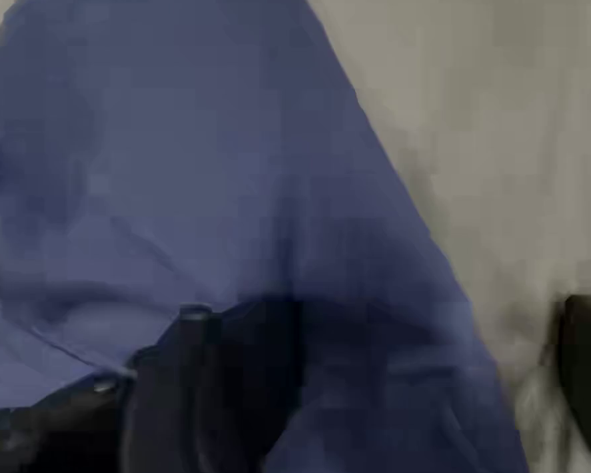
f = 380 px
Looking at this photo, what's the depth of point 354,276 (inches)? 4.2 inches
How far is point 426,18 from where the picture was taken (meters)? 0.113 meters
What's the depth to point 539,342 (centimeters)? 10.1 centimeters
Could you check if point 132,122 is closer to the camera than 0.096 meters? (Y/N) N
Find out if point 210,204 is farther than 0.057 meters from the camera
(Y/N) Y
